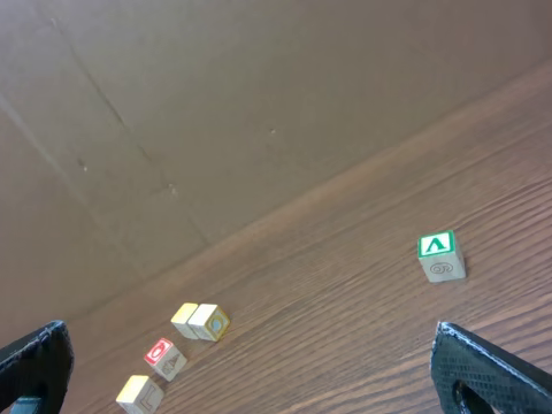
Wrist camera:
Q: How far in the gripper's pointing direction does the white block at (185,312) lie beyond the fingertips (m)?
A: Looks like 0.291 metres.
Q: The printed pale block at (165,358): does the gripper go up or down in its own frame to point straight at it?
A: It's down in the gripper's frame.
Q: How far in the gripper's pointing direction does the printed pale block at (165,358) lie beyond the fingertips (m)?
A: Looks like 0.232 metres.
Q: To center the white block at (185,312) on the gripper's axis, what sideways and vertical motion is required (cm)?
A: It's 8.1 centimetres left and 23.9 centimetres down.
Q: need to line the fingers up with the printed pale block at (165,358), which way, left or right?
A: Looks like left.
